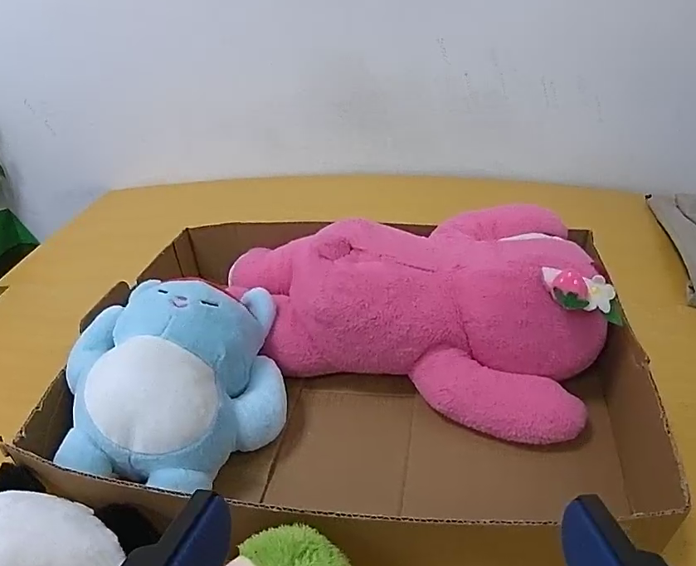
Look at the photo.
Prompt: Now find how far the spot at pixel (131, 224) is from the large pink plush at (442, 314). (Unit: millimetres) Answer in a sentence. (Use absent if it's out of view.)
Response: My estimate is 715 millimetres.

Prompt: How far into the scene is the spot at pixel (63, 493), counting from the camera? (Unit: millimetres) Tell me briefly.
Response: Close to 301 millimetres.

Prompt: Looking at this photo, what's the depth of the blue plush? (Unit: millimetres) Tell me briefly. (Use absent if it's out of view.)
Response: Depth: 331 millimetres.

